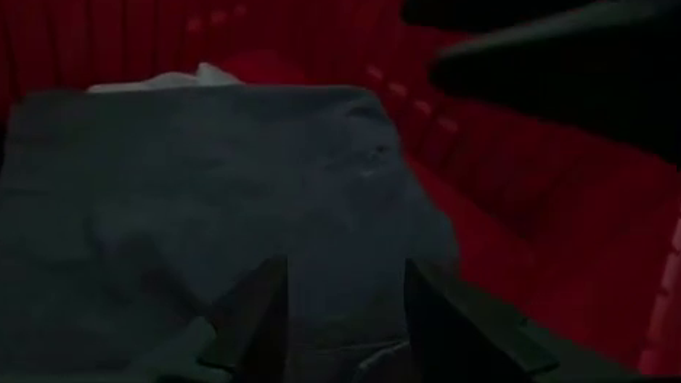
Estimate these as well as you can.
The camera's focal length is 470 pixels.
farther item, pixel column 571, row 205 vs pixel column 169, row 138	pixel column 571, row 205
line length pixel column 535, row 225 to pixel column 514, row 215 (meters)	0.02
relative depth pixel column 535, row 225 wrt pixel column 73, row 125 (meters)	0.17
